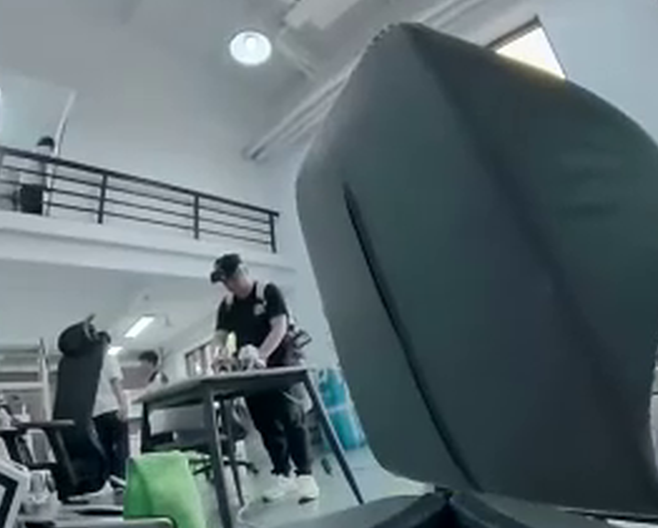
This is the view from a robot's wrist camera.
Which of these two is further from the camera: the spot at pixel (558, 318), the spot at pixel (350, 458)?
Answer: spot at pixel (350, 458)
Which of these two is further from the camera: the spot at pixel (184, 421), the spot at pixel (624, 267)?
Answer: spot at pixel (184, 421)
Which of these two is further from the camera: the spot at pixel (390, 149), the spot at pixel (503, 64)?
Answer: spot at pixel (390, 149)
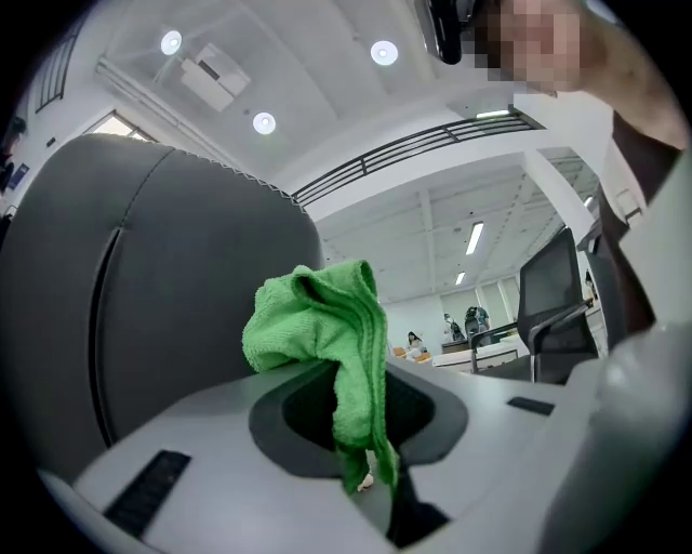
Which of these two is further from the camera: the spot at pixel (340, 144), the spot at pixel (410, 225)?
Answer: spot at pixel (340, 144)
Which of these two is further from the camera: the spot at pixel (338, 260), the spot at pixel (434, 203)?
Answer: spot at pixel (338, 260)
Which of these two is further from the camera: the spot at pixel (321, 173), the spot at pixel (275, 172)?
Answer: spot at pixel (275, 172)
